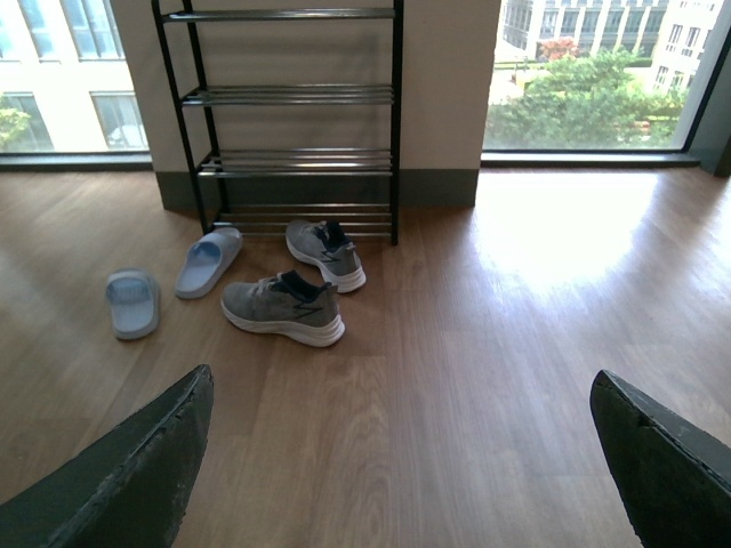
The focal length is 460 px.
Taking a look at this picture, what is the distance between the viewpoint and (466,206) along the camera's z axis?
1401mm

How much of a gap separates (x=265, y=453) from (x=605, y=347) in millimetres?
651

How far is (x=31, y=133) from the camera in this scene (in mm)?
1680

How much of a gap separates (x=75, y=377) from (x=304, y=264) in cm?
52.8

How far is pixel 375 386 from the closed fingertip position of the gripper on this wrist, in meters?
0.711

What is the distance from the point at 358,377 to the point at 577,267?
25.10 inches

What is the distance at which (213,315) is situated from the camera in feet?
3.135

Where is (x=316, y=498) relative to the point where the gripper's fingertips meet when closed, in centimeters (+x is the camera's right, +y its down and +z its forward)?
(-7.5, 28.1, 52.7)

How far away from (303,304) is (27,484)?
0.486m

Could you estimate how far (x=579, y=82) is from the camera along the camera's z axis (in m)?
1.586

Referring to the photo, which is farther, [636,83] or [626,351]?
[636,83]

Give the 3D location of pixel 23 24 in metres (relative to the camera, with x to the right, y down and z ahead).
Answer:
(-1.134, -0.846, 1.498)

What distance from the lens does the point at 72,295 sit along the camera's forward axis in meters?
1.007

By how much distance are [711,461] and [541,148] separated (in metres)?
1.829

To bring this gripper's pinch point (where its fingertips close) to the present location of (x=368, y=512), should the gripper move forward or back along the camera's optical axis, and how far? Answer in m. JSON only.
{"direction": "forward", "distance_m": 0.512}

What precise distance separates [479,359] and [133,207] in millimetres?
1148

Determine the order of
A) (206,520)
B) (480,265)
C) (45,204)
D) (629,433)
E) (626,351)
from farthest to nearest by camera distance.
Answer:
(45,204), (480,265), (626,351), (206,520), (629,433)

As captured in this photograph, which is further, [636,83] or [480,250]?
[636,83]

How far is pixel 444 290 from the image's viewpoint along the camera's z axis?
1.030 m

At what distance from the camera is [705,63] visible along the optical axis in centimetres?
153.3

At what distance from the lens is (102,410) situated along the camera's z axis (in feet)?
2.442

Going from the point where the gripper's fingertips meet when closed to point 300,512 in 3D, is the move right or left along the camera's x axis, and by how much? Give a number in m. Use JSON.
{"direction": "left", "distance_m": 0.096}

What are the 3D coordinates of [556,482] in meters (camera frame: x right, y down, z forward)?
(0.272, 0.289, 0.642)

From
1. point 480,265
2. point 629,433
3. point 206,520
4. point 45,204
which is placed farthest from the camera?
point 45,204

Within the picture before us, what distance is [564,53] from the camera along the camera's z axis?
5.043 ft

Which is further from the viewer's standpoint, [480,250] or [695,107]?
[695,107]

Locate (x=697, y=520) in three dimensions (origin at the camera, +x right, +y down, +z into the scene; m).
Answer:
(0.053, 0.038, 0.072)
